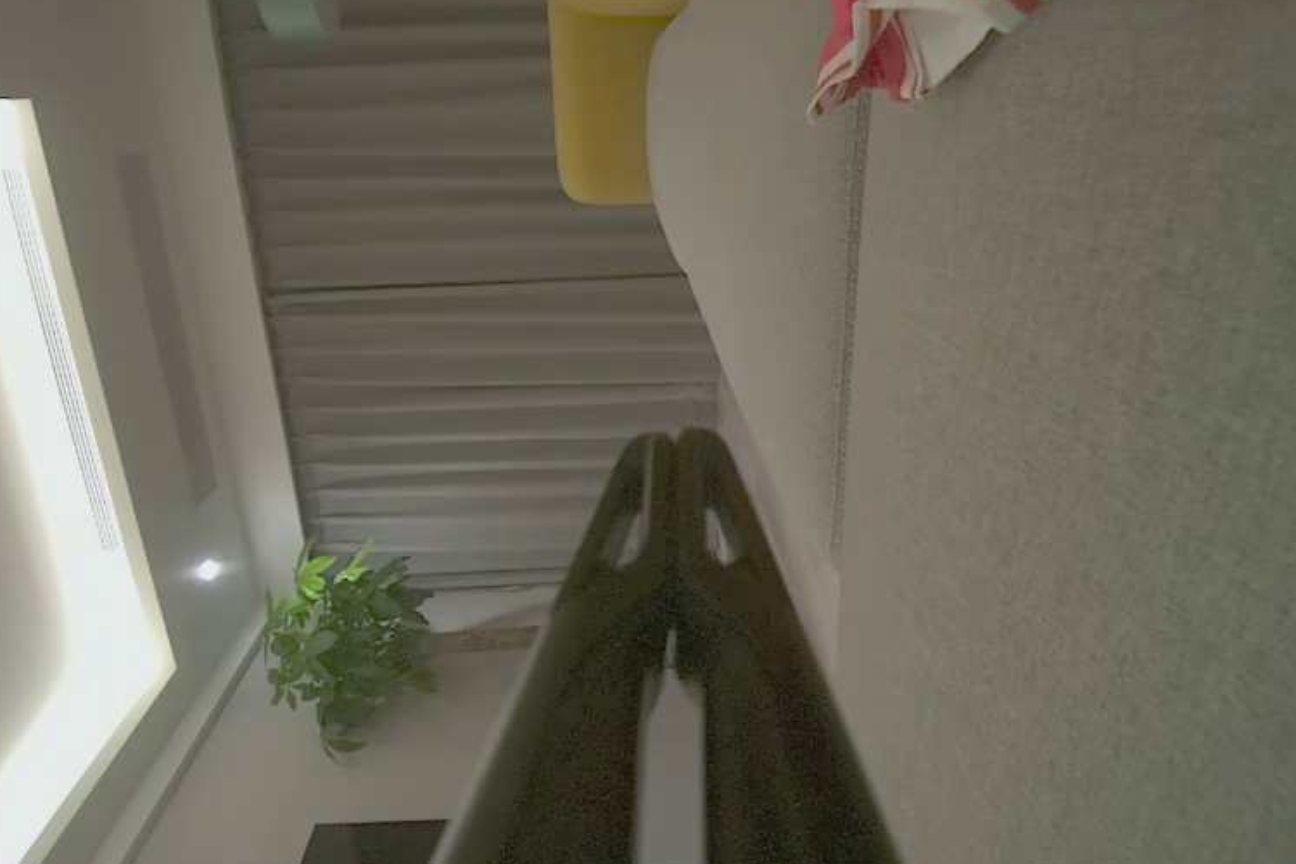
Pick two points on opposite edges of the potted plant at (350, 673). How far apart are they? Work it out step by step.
Real size ≈ 74.3 cm
Edge pixels: (344, 563), (355, 750)
Size in pixels = √((355 - 344)² + (750 - 563)²) = 187 px
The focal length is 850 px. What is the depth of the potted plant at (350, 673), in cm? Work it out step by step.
Distance = focal length · real size / size in pixels = 850 · 74.3 / 187 = 337.7 cm
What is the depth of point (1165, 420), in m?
0.17
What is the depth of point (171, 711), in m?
3.41
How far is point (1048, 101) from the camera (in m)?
0.21
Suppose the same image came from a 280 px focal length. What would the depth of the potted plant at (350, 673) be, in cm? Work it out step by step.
Distance = focal length · real size / size in pixels = 280 · 74.3 / 187 = 111.3 cm
